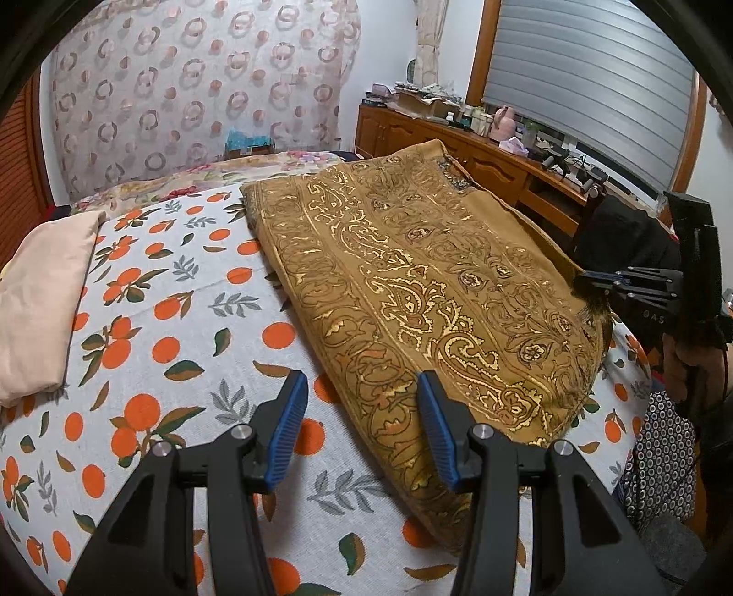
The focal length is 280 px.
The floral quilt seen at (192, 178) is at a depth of 97.5 centimeters.
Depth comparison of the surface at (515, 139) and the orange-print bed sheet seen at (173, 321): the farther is the surface at (515, 139).
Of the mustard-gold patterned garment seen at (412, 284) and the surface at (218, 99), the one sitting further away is the surface at (218, 99).
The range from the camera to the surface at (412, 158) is 35.1 centimeters.
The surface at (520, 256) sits 24.0 centimeters from the camera.
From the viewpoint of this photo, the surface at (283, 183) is 28.4 centimeters away.
